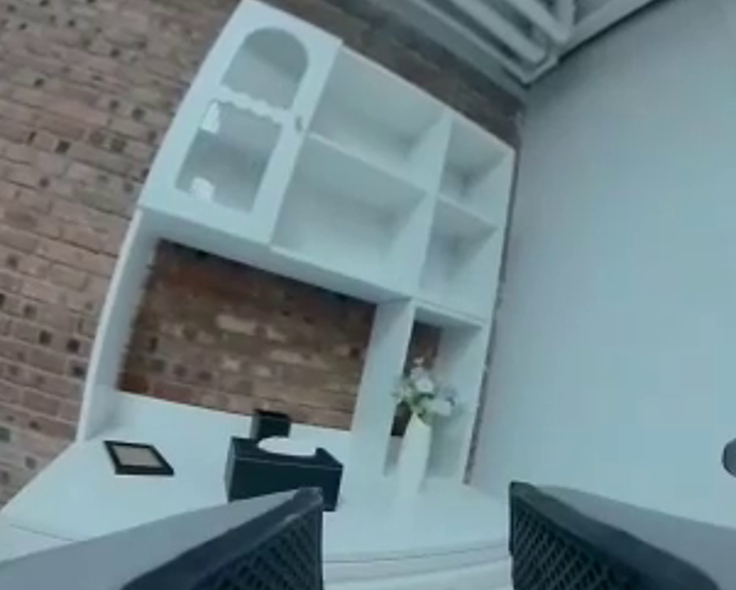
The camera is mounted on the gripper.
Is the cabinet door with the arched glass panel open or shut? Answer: shut
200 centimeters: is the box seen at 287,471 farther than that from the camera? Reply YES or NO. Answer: NO
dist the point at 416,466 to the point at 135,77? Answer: 141.6 centimeters
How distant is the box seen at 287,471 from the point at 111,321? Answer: 48.5 centimeters
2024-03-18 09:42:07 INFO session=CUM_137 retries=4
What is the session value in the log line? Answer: CUM_137
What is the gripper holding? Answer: nothing
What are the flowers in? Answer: The flowers are in a tall white vase.
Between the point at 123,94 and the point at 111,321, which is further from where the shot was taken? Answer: the point at 123,94
